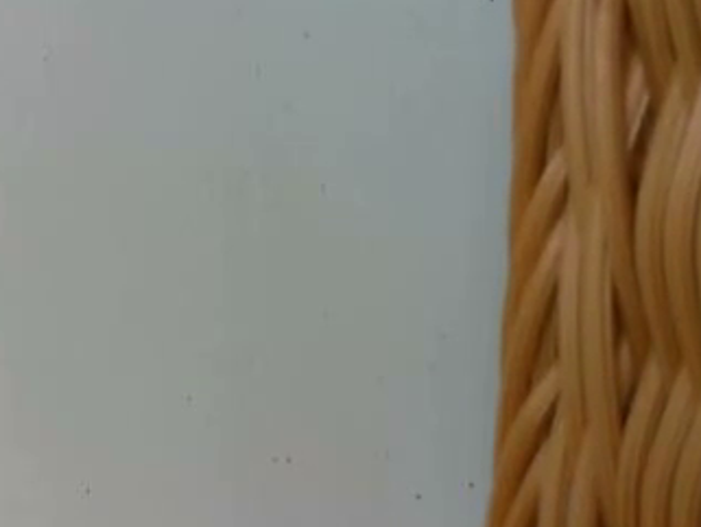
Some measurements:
[request] Please report the distance between the lens and pixel x=73, y=9. No need to be exact.
[reply] About 24 cm.
[request] Guess how far pixel x=182, y=298 is from the lens. No need to be exact.
[reply] About 25 cm.
[request] Quick one: depth of pixel x=14, y=418? No need to be exact.
[reply] About 23 cm.
